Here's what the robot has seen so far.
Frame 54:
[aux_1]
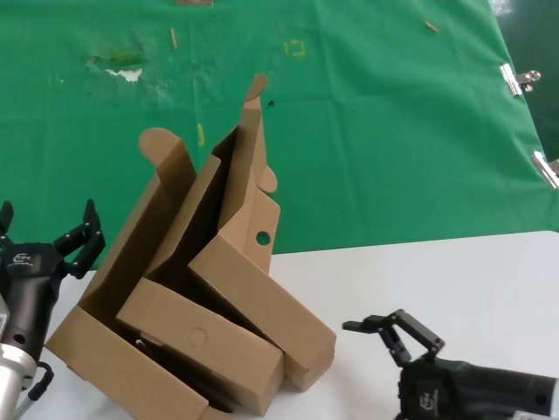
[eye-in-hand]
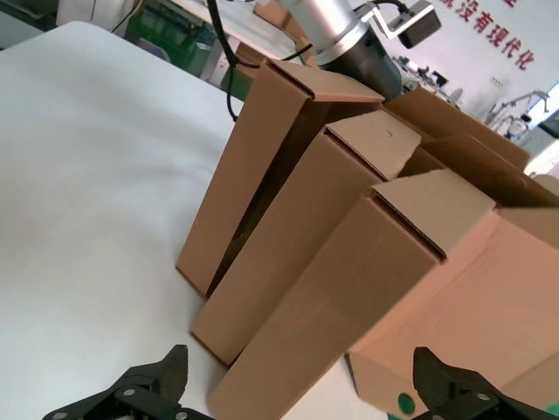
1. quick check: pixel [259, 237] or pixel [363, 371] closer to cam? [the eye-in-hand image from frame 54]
That's pixel [259, 237].
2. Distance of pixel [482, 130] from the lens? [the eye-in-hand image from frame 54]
Approximately 13.6in.
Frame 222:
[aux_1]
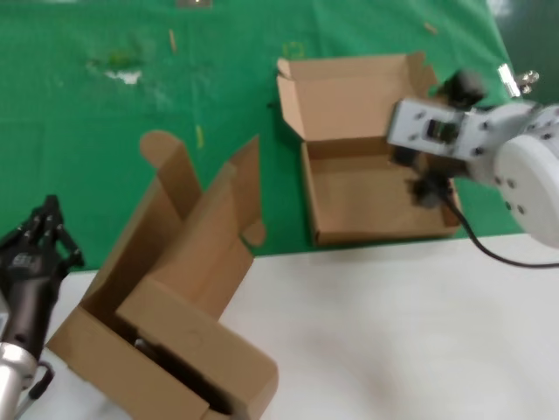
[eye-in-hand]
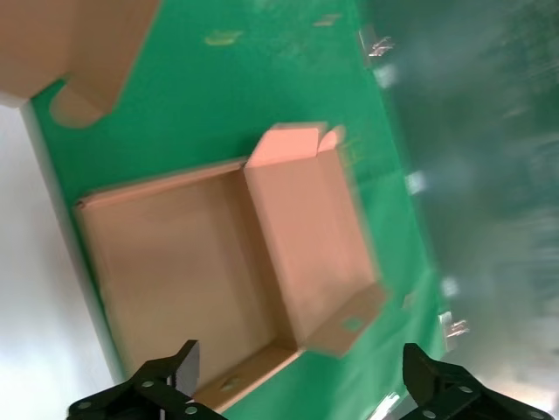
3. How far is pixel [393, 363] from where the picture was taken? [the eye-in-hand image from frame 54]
Depth: 17.0in.
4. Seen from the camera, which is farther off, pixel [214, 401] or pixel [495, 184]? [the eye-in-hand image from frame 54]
Pixel [495, 184], it's more distant.
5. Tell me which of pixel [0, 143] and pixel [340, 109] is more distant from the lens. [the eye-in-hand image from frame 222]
Pixel [340, 109] sits farther back.
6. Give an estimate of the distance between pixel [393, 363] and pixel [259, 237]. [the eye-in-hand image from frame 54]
11.4in or so.
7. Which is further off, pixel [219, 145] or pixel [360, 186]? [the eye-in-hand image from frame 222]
Pixel [360, 186], it's more distant.
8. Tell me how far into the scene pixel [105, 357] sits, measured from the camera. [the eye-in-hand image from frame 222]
The depth is 11.8in.
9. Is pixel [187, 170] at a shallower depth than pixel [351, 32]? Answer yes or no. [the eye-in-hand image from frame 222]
Yes.
